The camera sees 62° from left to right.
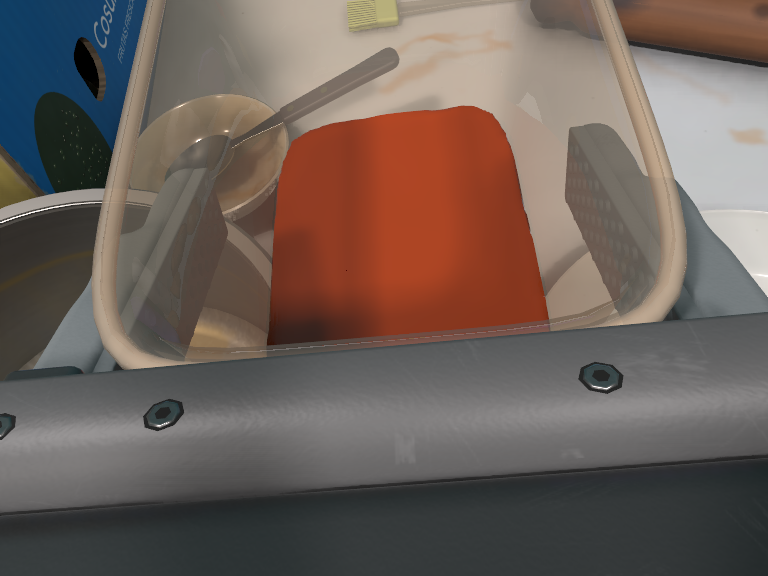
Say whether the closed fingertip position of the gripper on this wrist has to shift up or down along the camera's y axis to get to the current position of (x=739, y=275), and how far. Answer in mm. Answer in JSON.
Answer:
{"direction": "down", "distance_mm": 25}

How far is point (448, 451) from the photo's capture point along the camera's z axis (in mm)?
66

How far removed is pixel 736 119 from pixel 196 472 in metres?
0.501

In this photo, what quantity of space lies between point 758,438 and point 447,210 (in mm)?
134

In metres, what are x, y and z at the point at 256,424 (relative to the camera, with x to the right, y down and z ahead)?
(-0.014, 0.015, 0.072)

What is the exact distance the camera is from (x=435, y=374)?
7.4cm

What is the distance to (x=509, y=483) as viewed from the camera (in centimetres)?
6.2

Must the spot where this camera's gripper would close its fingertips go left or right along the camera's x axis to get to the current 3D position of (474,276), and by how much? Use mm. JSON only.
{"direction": "right", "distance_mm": 24}

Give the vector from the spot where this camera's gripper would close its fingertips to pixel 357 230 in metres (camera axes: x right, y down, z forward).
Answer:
(-0.009, 0.010, 0.029)

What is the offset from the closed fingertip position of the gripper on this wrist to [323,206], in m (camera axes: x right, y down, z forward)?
(-0.020, 0.001, 0.036)

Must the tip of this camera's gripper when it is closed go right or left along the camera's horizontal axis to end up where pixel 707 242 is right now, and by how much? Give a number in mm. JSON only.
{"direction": "right", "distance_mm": 54}

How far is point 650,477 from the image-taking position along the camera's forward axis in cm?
6.0

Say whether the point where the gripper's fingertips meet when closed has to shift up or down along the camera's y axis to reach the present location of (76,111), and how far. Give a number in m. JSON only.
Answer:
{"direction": "up", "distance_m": 0.087}

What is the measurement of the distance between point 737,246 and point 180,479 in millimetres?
398

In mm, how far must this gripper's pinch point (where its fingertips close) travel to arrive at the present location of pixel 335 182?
45

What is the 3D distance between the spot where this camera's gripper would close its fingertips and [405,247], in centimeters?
2.8

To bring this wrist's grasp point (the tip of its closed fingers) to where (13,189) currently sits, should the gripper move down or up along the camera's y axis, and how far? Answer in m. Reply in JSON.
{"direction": "up", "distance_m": 0.027}

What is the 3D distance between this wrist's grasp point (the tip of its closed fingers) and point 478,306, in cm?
4.1

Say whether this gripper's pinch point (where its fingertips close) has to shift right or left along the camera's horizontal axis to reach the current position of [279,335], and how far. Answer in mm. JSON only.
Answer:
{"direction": "left", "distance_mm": 30}

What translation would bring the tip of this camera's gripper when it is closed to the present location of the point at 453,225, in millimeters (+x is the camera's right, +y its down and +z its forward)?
(19, 9, 25)
